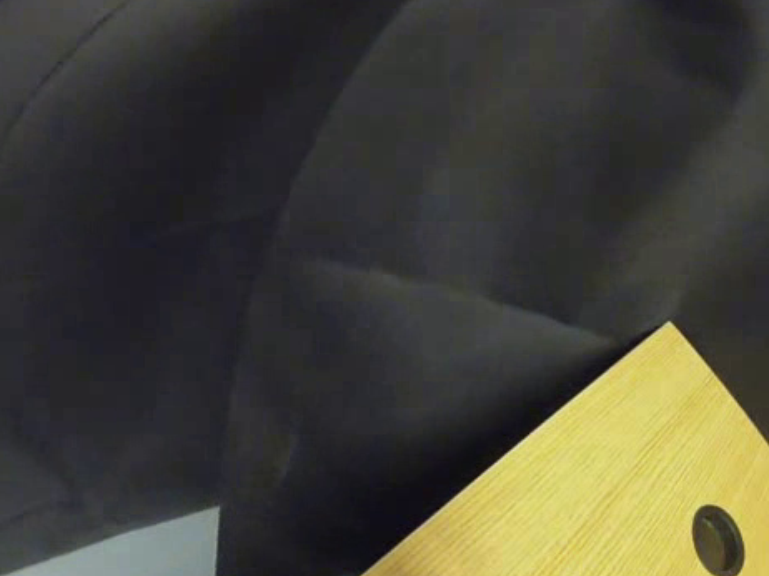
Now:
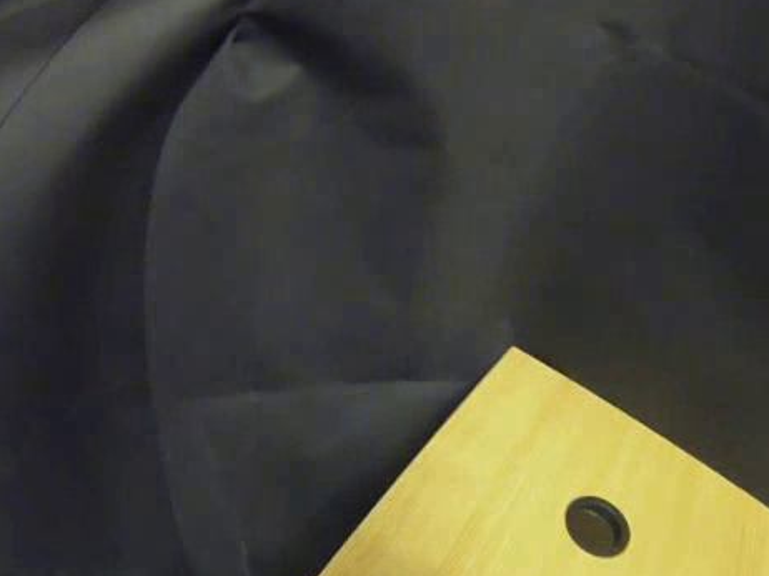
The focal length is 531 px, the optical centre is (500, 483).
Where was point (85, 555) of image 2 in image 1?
[108, 411]
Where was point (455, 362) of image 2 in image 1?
[611, 315]
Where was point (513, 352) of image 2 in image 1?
[669, 326]
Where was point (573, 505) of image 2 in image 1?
[700, 512]
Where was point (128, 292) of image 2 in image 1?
[305, 113]
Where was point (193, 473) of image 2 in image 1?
[275, 350]
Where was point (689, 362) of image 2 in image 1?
out of view
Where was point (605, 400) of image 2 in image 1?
[743, 407]
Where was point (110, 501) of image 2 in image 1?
[162, 357]
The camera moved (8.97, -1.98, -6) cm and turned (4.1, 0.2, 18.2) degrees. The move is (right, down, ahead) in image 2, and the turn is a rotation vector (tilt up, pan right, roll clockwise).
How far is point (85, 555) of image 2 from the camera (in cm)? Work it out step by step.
Match in image 1: (108, 411)
Lens distortion: too large to triangulate
Estimated depth ≈ 45.3 cm
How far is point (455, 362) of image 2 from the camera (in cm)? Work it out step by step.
Match in image 1: (611, 315)
Lens distortion: too large to triangulate
Estimated depth ≈ 51.0 cm
